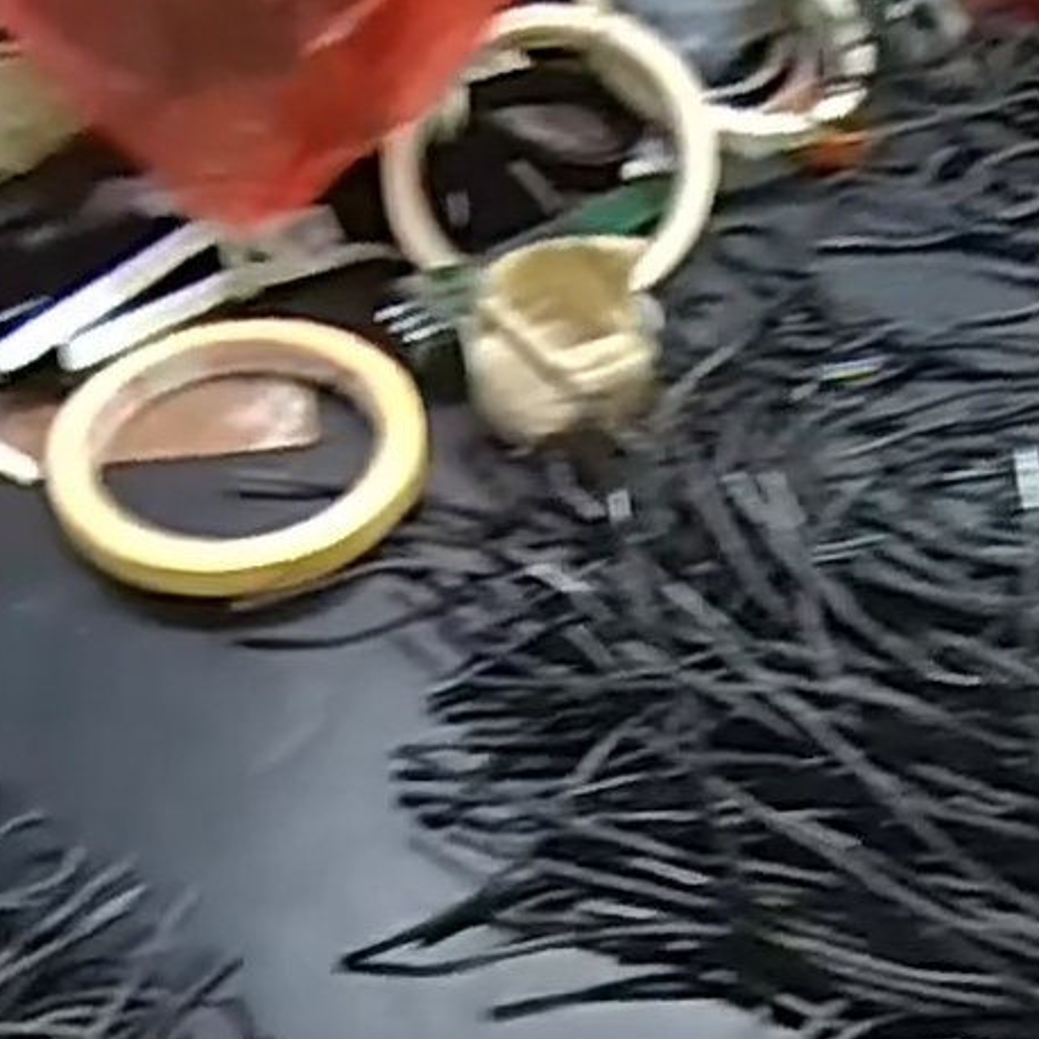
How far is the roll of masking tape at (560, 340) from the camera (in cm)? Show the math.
Edge pixels: (560, 236), (559, 436)
Physical size ≈ 5.3 cm
Apparent size = √((560 − 559)² + (436 − 236)²) = 200 px
Focal length ≈ 1610 px
Depth = focal length × physical size / apparent size = 1610 × 5.3 / 200 = 42.7 cm
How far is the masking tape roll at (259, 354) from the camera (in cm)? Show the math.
Edge pixels: (41, 458), (430, 458)
Physical size ≈ 10.1 cm
Apparent size = 430 − 41 = 389 px
Depth = focal length × physical size / apparent size = 1610 × 10.1 / 389 = 41.8 cm
